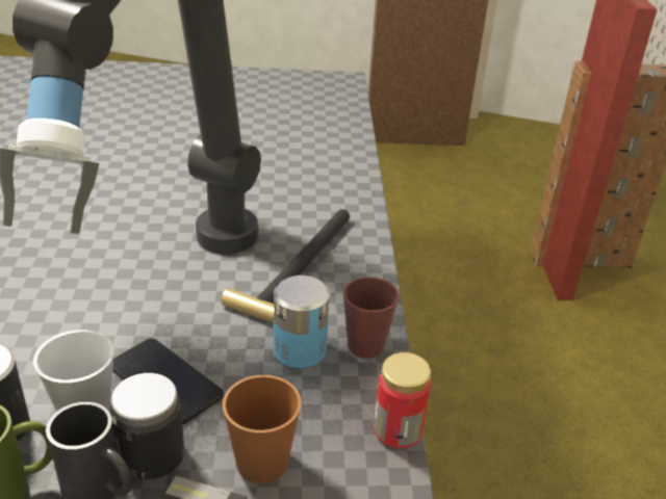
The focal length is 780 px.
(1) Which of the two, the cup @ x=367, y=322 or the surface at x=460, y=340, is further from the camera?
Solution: the surface at x=460, y=340
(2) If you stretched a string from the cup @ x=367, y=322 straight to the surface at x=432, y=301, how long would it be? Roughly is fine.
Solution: 149 centimeters
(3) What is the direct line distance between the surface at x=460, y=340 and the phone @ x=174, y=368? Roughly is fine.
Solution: 144 centimeters
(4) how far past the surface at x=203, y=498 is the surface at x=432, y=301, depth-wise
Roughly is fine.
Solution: 164 centimeters
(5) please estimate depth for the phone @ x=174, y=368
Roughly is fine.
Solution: 105 centimeters
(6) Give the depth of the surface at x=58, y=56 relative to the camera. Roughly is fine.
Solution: 93 centimeters
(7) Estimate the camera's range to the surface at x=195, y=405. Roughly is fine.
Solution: 100 centimeters
